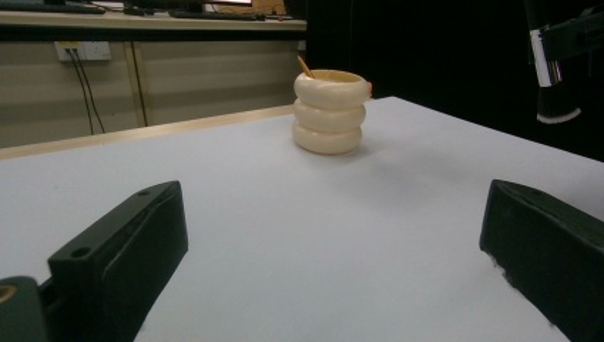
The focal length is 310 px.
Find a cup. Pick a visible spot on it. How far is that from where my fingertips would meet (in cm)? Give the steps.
Where the fingertips would meet: pixel (328, 191), depth ≈ 11.4 cm
Cup: pixel (334, 93), depth ≈ 38.6 cm
Ahead = object depth - fingertip depth = 38.6 - 11.4 = 27.2 cm
Right of the fingertips ≈ 3.0 cm
Down from the fingertips ≈ -10.5 cm
Total distance = √(ahead² + right² + down²) = √(27.2² + 3.0² + (-10.5)²) = 29.3 cm
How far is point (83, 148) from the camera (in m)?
0.392
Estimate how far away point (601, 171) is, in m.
0.444
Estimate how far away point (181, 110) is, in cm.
159.1
